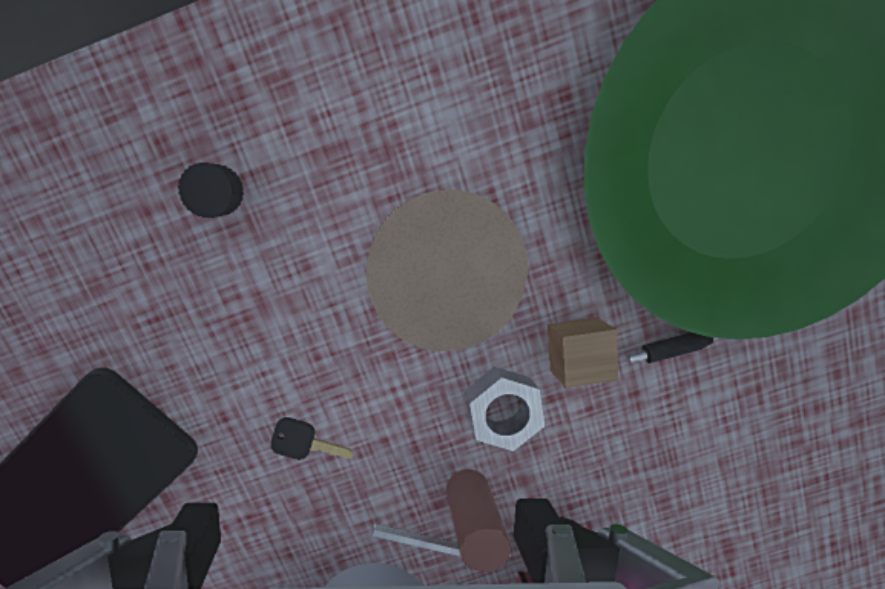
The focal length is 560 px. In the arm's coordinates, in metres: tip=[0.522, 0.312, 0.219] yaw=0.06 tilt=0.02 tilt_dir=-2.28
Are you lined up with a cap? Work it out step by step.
Cap: at (210, 189)
Spot straight below the gripper: (373, 357)
Gap right in the image ≈ -0.077 m
Gap up in the image ≈ 0.090 m
Image right, in the arm's axes = (cos(yaw), sin(yaw)) = (cos(0.06), sin(0.06)) = (0.998, 0.060)
Image up, in the arm's axes = (-sin(yaw), cos(yaw)) = (-0.060, 0.998)
Move = gap right × image right + gap up × image up = -0.077 × (0.998, 0.060) + 0.090 × (-0.060, 0.998) = (-0.082, 0.085) m
Target = tip + move = (0.522, 0.312) + (-0.082, 0.085) = (0.440, 0.397) m
Length of the move = √((-0.082)² + 0.085²) = 0.118 m
Lined up (within 0.02 m)? 0.118 ≥ 0.02, so no
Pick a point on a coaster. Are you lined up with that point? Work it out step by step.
Coaster: at (447, 270)
Spot straight below the gripper: (373, 357)
Gap right in the image ≈ 0.040 m
Gap up in the image ≈ 0.050 m
Image right, in the arm's axes = (cos(yaw), sin(yaw)) = (cos(0.06), sin(0.06)) = (0.998, 0.060)
Image up, in the arm's axes = (-sin(yaw), cos(yaw)) = (-0.060, 0.998)
Move = gap right × image right + gap up × image up = 0.040 × (0.998, 0.060) + 0.050 × (-0.060, 0.998) = (0.037, 0.052) m
Target = tip + move = (0.522, 0.312) + (0.037, 0.052) = (0.559, 0.364) m
Length of the move = √(0.037² + 0.052²) = 0.064 m
Lined up (within 0.02 m)? 0.064 ≥ 0.02, so no
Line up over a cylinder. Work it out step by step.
Cylinder: at (477, 522)
Spot straight below the gripper: (373, 357)
Gap right in the image ≈ 0.054 m
Gap up in the image ≈ -0.070 m
Image right, in the arm's axes = (cos(yaw), sin(yaw)) = (cos(0.06), sin(0.06)) = (0.998, 0.060)
Image up, in the arm's axes = (-sin(yaw), cos(yaw)) = (-0.060, 0.998)
Move = gap right × image right + gap up × image up = 0.054 × (0.998, 0.060) + (-0.070) × (-0.060, 0.998) = (0.058, -0.067) m
Target = tip + move = (0.522, 0.312) + (0.058, -0.067) = (0.580, 0.245) m
Length of the move = √(0.058² + (-0.067)²) = 0.089 m
Already lined up (within 0.02 m)? 0.089 ≥ 0.02, so no
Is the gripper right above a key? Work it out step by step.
Key: at (301, 440)
Spot straight below the gripper: (373, 357)
Gap right in the image ≈ -0.041 m
Gap up in the image ≈ -0.050 m
Image right, in the arm's axes = (cos(yaw), sin(yaw)) = (cos(0.06), sin(0.06)) = (0.998, 0.060)
Image up, in the arm's axes = (-sin(yaw), cos(yaw)) = (-0.060, 0.998)
Move = gap right × image right + gap up × image up = -0.041 × (0.998, 0.060) + (-0.050) × (-0.060, 0.998) = (-0.038, -0.052) m
Target = tip + move = (0.522, 0.312) + (-0.038, -0.052) = (0.484, 0.260) m
Length of the move = √((-0.038)² + (-0.052)²) = 0.064 m
Lined up (within 0.02 m)? 0.064 ≥ 0.02, so no
